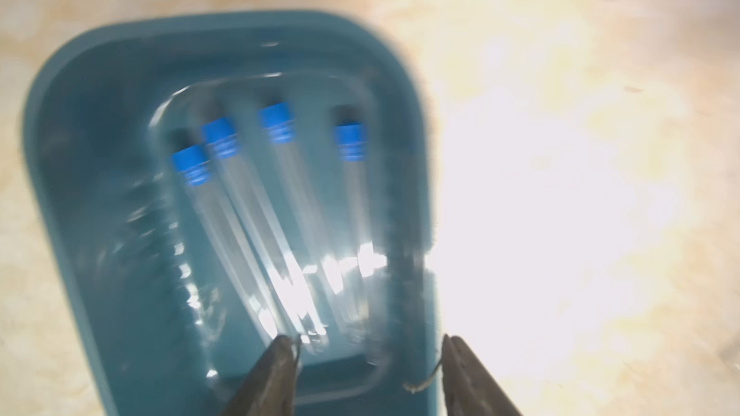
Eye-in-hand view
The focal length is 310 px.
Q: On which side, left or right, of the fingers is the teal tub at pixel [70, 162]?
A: Left, that's it.
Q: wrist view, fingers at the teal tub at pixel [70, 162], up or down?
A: Shift up.
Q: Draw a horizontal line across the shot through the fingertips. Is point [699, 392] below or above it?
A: Point [699, 392] appears below the fingertips in the shot.
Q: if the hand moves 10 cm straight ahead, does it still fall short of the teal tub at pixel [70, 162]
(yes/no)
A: No
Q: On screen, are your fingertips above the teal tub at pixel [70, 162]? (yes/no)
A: No.
